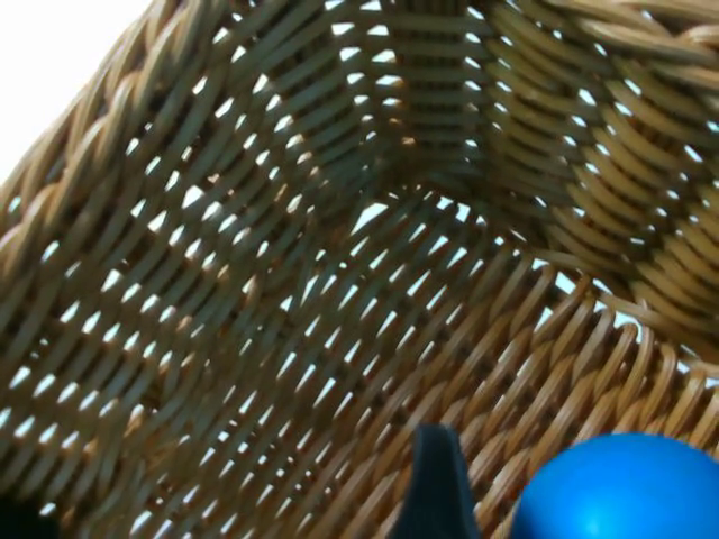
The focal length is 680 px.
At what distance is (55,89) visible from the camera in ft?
1.02

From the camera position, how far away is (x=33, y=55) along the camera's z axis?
31.4cm

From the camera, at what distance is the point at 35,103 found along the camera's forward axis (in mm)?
309

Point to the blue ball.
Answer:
[622,487]

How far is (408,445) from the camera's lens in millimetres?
206

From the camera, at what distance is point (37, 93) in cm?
31.0

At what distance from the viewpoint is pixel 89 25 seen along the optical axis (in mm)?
313

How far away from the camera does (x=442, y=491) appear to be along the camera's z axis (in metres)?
0.09
